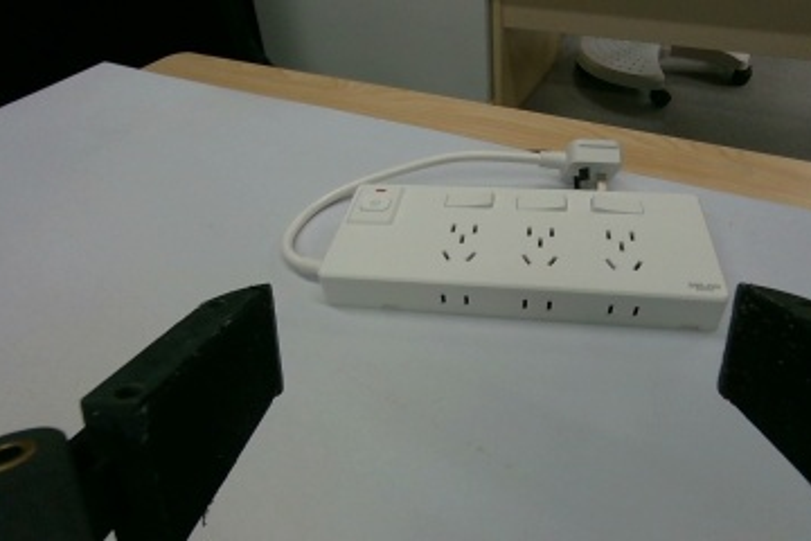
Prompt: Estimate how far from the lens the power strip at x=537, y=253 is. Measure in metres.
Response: approx. 0.267 metres

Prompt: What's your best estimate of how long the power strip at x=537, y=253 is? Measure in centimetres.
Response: approx. 21.0 centimetres

